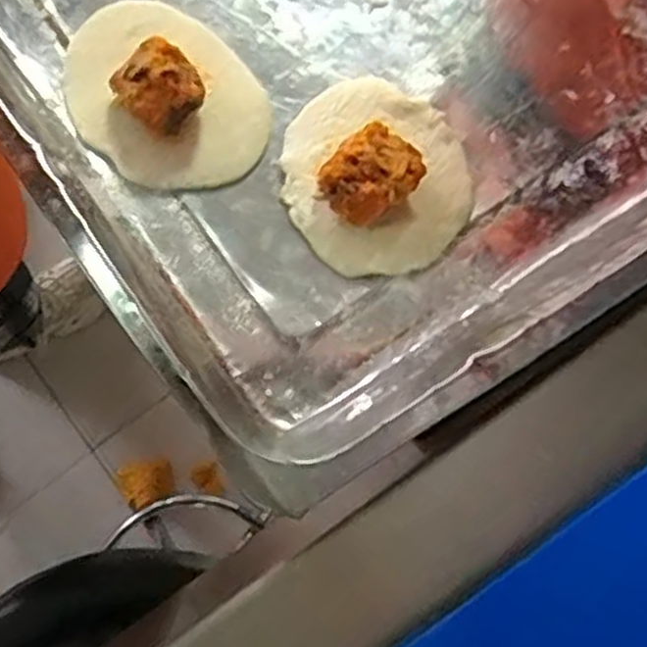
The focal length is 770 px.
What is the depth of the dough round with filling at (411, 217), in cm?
35.8
